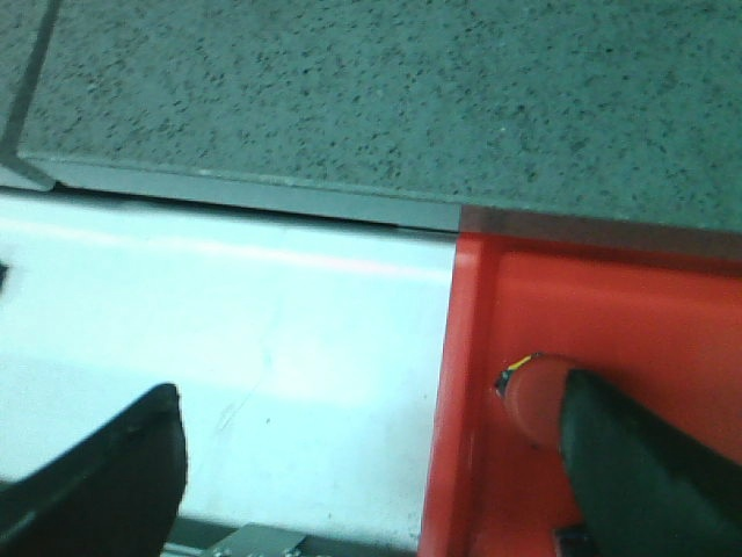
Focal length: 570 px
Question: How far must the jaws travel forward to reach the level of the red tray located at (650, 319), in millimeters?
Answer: I'd say 167 mm.

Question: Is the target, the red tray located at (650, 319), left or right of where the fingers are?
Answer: My answer: right.

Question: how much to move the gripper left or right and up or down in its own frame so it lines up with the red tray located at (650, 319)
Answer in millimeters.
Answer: The gripper should go 145 mm right and 59 mm down.

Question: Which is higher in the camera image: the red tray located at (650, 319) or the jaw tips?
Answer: In the camera image, the red tray located at (650, 319) appears higher than the jaw tips.

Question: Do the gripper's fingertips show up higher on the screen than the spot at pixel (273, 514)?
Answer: Yes.

